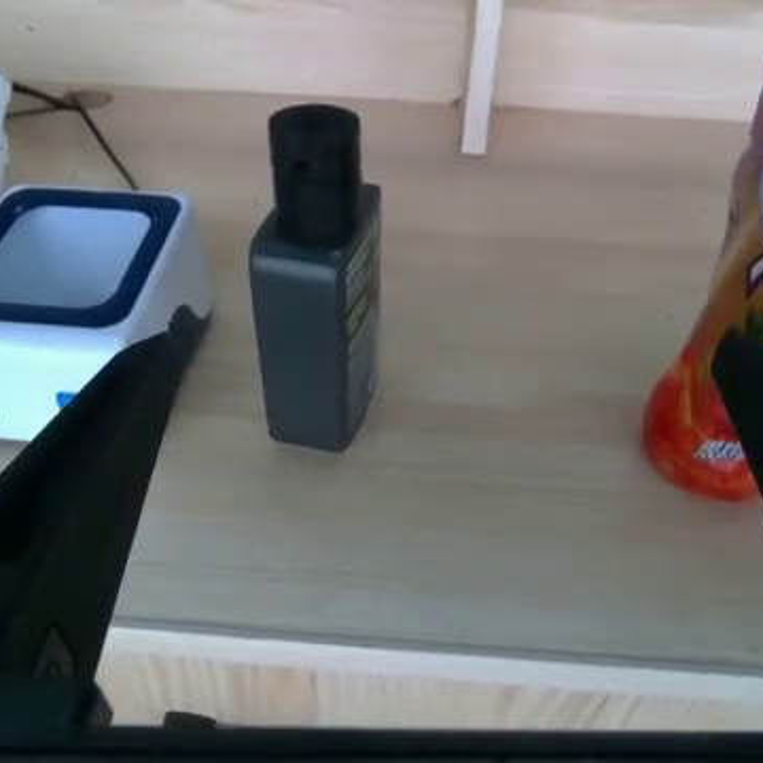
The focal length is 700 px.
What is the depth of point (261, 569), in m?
0.273
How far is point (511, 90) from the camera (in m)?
0.603
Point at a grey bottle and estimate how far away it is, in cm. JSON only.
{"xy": [314, 297], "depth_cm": 25.4}
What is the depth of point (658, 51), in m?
0.571
